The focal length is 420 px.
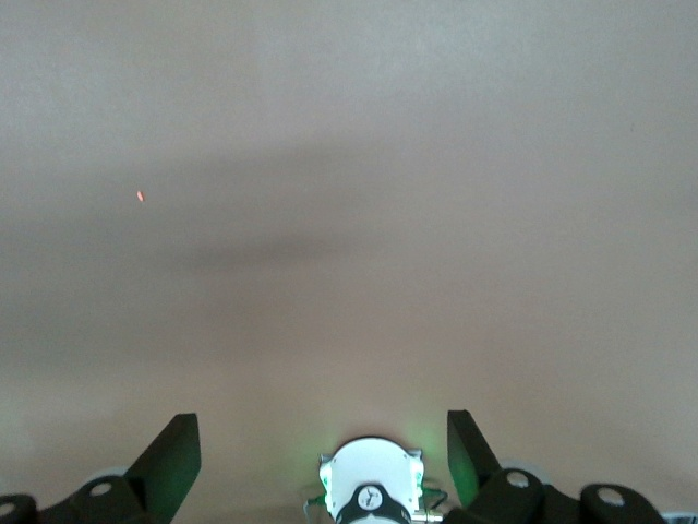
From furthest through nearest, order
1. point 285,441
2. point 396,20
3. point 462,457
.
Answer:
point 285,441 > point 396,20 > point 462,457

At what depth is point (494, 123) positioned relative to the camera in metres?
0.544

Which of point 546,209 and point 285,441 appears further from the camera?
point 285,441

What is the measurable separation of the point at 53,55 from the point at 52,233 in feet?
0.805

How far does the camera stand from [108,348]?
696 mm

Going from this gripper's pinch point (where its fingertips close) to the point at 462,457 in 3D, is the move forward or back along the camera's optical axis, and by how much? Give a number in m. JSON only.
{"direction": "back", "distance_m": 0.037}

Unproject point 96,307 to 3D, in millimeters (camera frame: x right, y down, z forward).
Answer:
(-406, 69, 666)

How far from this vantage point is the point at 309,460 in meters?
0.783

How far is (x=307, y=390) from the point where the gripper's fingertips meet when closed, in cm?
58.0

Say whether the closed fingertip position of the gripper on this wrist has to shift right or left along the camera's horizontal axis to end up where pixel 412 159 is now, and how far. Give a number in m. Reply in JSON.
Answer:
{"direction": "right", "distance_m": 0.092}

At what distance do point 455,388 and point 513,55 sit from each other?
505 millimetres

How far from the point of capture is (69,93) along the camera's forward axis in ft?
1.777

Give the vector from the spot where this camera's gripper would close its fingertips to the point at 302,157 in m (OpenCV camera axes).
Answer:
(-0.055, -0.202, 0.403)

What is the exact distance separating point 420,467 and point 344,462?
0.143 metres

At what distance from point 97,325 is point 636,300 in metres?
0.848

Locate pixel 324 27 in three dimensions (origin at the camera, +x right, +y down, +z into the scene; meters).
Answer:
(-0.033, -0.284, 0.505)

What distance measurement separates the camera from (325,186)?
581 millimetres

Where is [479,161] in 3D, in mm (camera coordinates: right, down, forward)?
(170, -137, 562)

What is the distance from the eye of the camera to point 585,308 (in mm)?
645

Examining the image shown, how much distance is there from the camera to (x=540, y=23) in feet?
1.631

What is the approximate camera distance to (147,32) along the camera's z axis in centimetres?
51.2

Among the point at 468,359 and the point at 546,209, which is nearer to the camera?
the point at 546,209

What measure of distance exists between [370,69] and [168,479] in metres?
0.507

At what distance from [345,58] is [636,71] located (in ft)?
1.178

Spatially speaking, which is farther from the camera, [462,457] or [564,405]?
[564,405]

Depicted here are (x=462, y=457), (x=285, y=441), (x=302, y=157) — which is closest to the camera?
(x=462, y=457)

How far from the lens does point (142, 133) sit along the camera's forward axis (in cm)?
55.9
